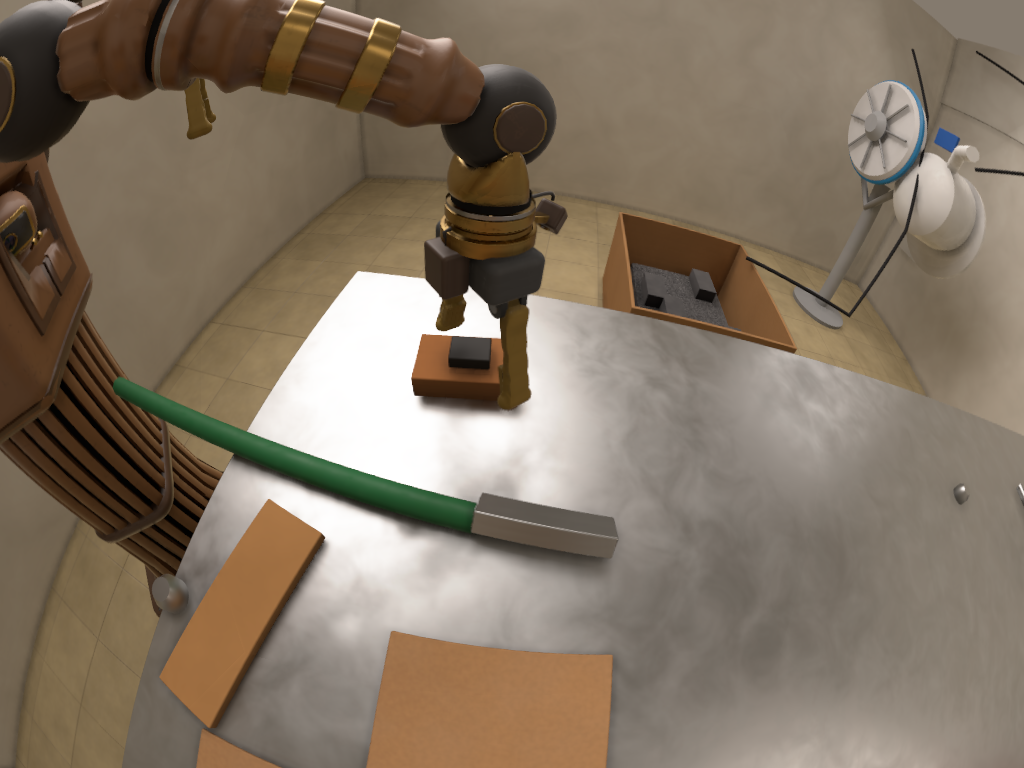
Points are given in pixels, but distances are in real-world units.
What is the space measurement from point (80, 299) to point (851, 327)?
357.0cm

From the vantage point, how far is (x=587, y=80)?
81.20 inches

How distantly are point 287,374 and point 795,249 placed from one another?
3.588m

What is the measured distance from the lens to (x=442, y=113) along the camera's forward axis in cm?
17.5

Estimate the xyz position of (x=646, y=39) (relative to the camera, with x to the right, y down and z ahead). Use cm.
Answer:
(86.1, -220.6, 175.6)

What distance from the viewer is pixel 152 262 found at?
1.136 meters

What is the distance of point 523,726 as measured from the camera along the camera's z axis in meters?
0.219

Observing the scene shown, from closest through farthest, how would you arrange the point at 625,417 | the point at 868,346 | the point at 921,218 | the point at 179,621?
the point at 179,621, the point at 625,417, the point at 921,218, the point at 868,346

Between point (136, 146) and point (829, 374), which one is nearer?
point (829, 374)

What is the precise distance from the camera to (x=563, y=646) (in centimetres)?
26.9

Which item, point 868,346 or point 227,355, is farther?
point 868,346

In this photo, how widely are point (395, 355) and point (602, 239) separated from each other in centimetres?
217.3

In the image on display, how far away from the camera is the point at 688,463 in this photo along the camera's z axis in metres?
0.393

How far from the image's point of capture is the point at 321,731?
0.650 ft

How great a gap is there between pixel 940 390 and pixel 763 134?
2.211 m

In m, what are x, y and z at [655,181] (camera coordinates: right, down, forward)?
(1.052, -1.485, 2.518)

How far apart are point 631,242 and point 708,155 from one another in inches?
51.97

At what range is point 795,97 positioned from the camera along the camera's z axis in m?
1.727

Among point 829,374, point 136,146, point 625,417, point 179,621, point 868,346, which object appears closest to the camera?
point 179,621

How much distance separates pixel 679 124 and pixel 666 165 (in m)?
0.333

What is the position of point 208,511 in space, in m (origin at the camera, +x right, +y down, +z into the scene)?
(-0.306, 0.129, 0.304)

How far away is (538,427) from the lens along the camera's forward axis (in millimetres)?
411

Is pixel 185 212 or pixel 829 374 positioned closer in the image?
pixel 829 374
